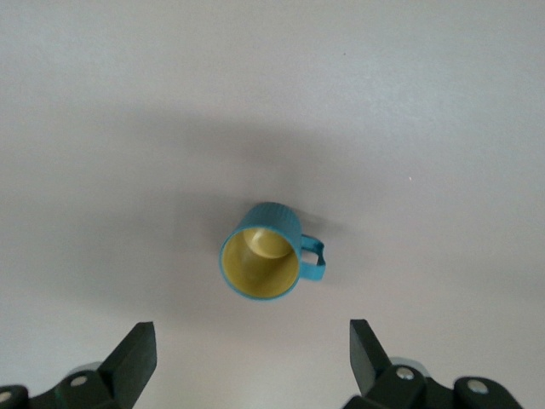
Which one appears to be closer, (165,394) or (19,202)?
(19,202)

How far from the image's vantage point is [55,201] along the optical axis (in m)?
0.448

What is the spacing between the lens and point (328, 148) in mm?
379

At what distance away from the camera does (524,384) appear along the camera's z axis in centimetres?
42.4

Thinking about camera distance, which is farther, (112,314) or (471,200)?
(112,314)

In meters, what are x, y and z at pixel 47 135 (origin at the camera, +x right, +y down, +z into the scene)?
(-0.295, -0.091, 0.424)

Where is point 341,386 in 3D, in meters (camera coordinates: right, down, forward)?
(0.096, 0.256, 0.465)

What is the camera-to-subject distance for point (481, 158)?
35.8cm

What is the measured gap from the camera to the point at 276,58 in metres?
0.361

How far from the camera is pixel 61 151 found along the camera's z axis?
16.80 inches

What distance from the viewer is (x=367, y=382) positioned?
0.119m

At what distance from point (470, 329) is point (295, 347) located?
8.93 inches

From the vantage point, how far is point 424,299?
41.2cm

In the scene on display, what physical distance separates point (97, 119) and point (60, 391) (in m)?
0.384

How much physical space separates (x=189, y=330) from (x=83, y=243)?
0.636 feet

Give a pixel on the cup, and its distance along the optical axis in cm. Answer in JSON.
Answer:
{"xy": [262, 262], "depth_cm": 40.8}

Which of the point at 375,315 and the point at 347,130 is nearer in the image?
the point at 347,130

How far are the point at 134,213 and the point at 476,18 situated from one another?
0.449 m
